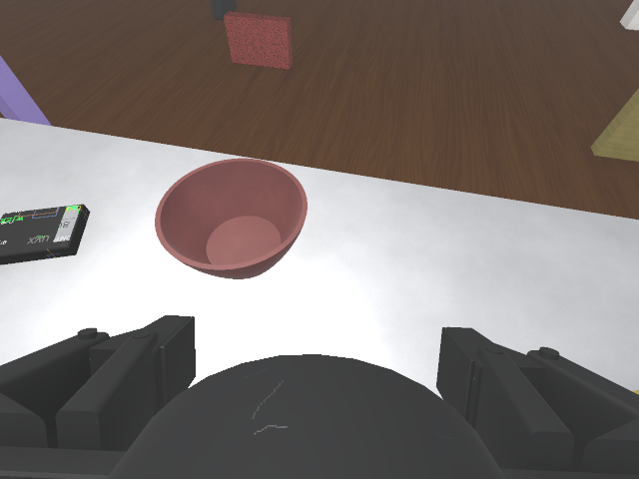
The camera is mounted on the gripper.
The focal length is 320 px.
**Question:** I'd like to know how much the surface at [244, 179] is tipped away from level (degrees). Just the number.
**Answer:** 68

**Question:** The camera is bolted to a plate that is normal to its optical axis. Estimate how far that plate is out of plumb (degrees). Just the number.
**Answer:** 53

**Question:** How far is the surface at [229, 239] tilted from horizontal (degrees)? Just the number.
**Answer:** 0

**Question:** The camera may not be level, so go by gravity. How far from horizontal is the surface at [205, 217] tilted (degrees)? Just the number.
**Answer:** 63

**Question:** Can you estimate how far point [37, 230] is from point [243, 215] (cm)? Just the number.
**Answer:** 14.0

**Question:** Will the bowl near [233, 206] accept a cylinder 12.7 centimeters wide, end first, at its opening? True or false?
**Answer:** false

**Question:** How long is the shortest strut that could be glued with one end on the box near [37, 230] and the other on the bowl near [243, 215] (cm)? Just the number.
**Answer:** 7.8

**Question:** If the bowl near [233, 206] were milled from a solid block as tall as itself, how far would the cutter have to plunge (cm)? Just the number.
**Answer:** 3.8

